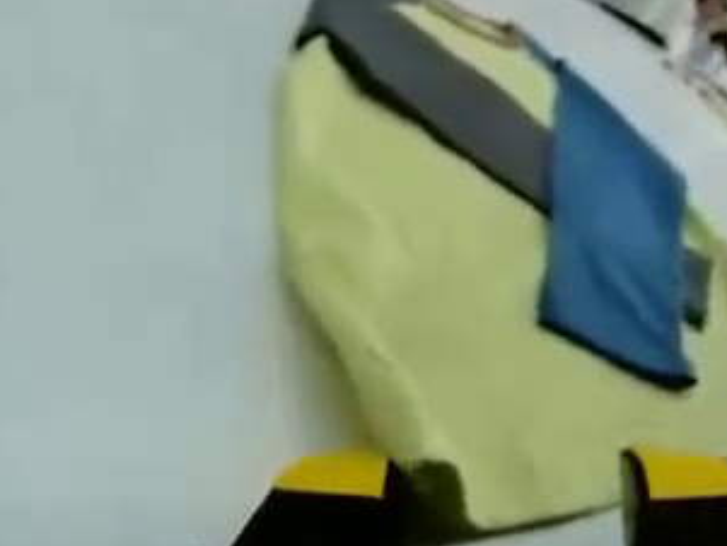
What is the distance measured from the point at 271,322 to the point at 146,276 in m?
0.04

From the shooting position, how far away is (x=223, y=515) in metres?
0.12

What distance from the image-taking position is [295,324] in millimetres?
163

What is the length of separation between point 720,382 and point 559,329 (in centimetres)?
12.7

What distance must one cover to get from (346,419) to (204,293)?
0.06 meters

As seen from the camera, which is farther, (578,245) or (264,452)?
(578,245)

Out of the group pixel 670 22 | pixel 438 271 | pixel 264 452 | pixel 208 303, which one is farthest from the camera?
pixel 670 22

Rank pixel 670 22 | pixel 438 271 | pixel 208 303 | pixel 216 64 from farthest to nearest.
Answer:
pixel 670 22 > pixel 216 64 > pixel 438 271 > pixel 208 303

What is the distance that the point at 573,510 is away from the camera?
14.9cm

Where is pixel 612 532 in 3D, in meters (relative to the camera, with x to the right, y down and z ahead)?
(0.081, 0.095, 0.151)

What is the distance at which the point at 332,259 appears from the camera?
17.6 centimetres

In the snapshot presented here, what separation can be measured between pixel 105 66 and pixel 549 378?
0.748 feet

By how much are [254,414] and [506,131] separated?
0.23 metres

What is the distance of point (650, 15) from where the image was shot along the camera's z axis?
1350mm

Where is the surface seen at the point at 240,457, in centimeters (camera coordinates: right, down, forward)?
(-3.5, 4.8, 12.8)

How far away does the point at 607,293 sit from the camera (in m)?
0.23

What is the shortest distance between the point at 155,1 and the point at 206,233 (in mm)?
168

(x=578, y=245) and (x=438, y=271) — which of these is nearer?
(x=438, y=271)

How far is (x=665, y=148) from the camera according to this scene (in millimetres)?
522

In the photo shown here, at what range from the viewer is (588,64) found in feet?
2.00

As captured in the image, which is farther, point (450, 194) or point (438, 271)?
point (450, 194)

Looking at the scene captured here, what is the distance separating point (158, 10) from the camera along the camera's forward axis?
241 mm

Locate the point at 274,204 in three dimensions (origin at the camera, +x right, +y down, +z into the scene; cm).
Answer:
(-3.4, -2.5, 19.3)
